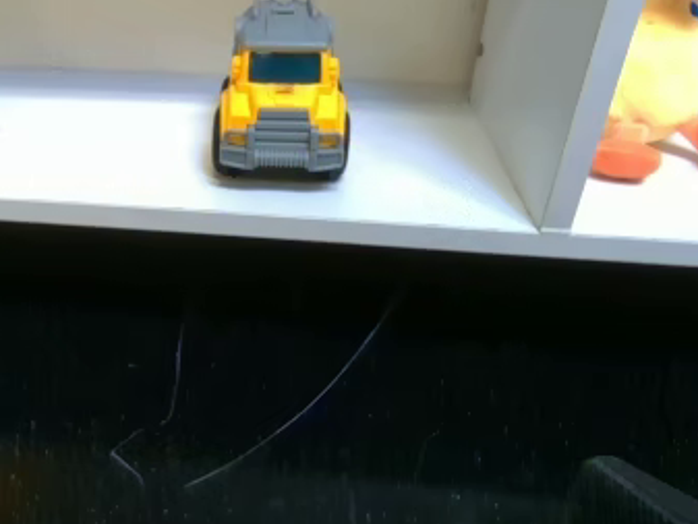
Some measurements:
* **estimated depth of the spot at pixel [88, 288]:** 39 centimeters.
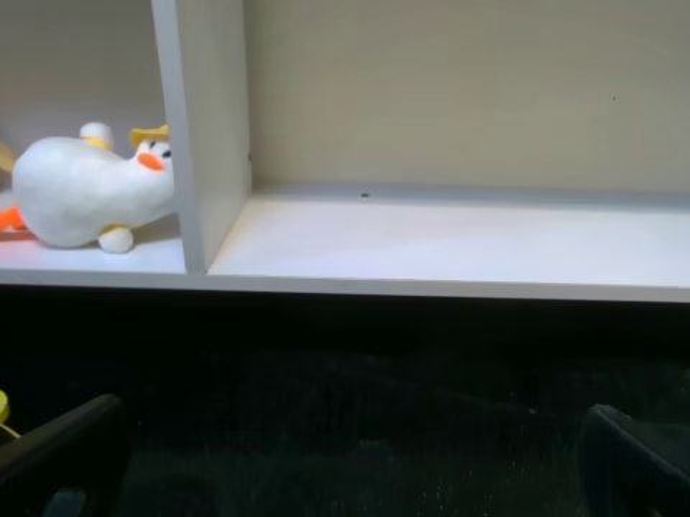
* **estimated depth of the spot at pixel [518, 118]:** 46 centimeters.
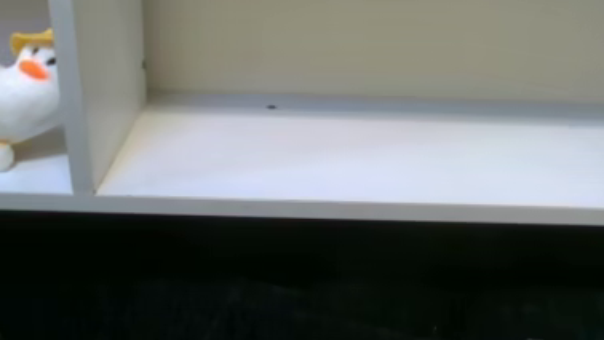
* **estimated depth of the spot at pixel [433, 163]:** 38 centimeters.
